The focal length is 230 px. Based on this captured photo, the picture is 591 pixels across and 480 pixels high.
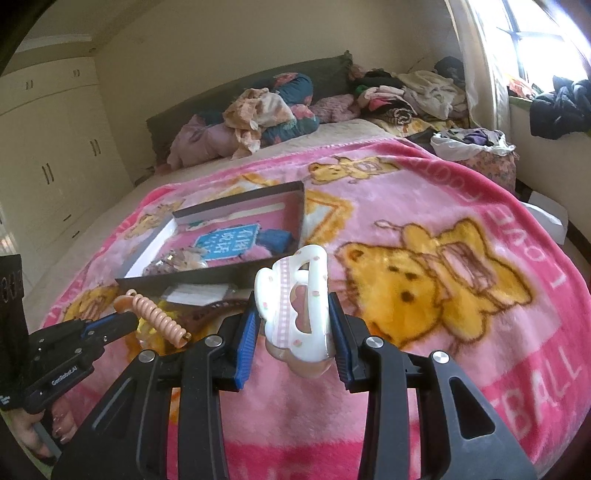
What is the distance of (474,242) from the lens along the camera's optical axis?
21.6cm

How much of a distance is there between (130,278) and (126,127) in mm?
2924

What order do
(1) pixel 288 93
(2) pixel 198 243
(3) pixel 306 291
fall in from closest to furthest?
(3) pixel 306 291 < (2) pixel 198 243 < (1) pixel 288 93

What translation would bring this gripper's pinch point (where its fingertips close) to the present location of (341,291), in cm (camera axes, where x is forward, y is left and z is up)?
(8.2, -4.5, -1.1)

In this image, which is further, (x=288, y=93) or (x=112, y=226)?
(x=288, y=93)

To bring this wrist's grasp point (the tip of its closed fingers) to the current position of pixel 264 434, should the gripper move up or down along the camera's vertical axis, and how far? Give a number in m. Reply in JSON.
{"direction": "down", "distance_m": 0.106}

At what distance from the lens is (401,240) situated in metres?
0.260

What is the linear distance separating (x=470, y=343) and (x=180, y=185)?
3.146 feet

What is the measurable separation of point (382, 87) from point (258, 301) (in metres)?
1.715

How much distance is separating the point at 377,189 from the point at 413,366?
14.48 inches

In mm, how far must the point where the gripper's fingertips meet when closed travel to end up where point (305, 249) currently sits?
34

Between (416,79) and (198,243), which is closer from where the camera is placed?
(198,243)

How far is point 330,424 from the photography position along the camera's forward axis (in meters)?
0.116

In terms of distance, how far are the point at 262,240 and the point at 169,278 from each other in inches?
5.13

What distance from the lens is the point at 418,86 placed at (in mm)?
1173

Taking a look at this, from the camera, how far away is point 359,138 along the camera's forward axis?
850 millimetres

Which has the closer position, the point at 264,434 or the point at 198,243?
the point at 264,434

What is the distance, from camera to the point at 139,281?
26.6 centimetres

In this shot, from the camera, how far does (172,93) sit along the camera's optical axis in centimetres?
181.7

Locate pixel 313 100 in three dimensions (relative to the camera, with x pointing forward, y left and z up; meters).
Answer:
(1.592, -0.165, 1.156)

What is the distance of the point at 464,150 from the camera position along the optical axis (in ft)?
2.901

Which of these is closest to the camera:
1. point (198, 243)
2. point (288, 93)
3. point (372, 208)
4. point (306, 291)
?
point (306, 291)

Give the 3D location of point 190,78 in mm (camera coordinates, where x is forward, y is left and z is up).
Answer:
(1734, 1083, 1722)

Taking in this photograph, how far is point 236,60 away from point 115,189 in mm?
2078

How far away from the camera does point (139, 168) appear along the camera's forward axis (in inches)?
90.54

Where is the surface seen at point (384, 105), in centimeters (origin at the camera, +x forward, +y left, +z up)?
(126.9, -62.7, 94.4)

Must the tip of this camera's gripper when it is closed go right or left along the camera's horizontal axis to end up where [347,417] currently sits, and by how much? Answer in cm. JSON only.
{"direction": "right", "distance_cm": 3.6}
